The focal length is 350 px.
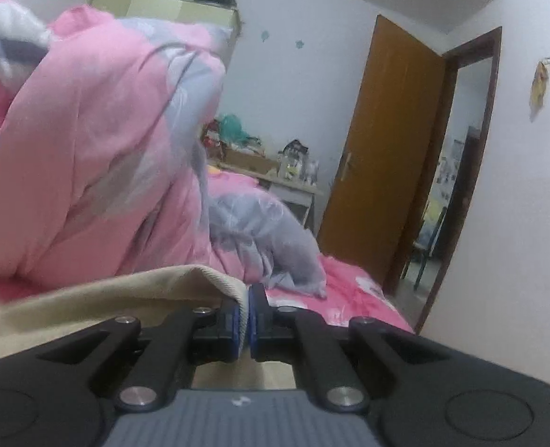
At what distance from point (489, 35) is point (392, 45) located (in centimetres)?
77.8

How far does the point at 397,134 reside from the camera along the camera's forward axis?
8.232 ft

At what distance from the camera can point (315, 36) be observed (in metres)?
2.405

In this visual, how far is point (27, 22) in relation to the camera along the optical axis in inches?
14.31

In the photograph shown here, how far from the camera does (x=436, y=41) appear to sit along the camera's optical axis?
8.200ft

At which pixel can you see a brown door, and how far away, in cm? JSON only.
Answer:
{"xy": [386, 156], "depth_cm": 252.0}

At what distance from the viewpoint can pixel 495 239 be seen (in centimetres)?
156.2

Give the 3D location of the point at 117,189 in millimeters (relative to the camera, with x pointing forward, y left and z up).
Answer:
(472, 227, 49)

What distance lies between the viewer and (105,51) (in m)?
0.395

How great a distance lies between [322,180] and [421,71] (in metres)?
1.227

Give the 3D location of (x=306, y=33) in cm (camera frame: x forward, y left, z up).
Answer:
(239.8, -26.5, 144.1)

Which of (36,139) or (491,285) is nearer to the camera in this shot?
(36,139)

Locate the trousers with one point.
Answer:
(94,312)

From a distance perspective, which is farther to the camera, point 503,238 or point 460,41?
point 460,41

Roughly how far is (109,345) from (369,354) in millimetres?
61

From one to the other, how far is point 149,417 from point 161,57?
53.5 cm

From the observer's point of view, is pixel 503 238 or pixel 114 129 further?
pixel 503 238

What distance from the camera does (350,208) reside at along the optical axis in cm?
251.6

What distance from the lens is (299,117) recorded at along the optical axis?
2.509 meters
